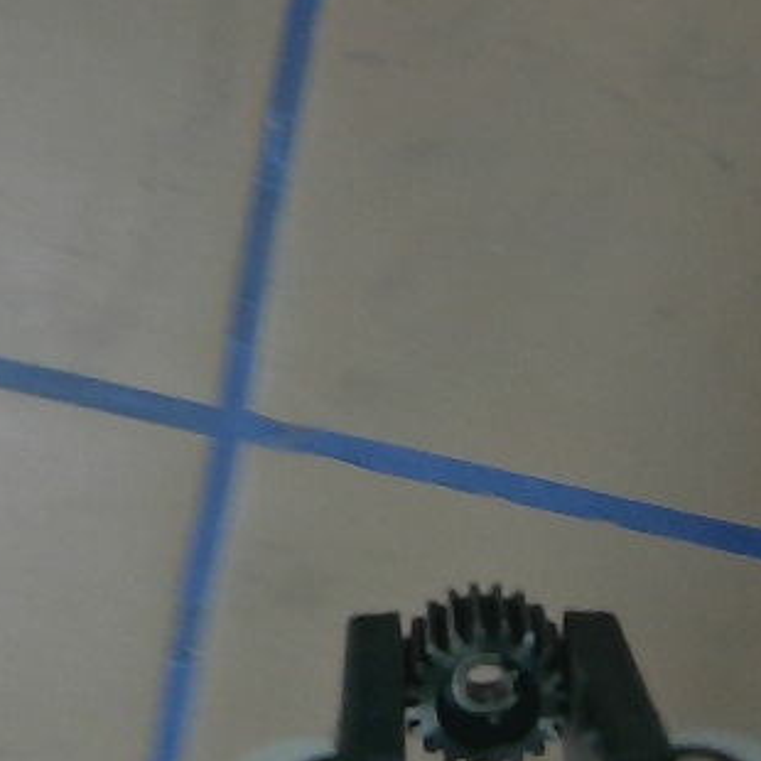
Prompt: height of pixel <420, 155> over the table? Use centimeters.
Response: Its height is 0.0 cm.

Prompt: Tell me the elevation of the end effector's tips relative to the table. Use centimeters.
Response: The tips are 19.7 cm up.

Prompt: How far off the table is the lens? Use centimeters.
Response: The camera is at 34.3 cm.

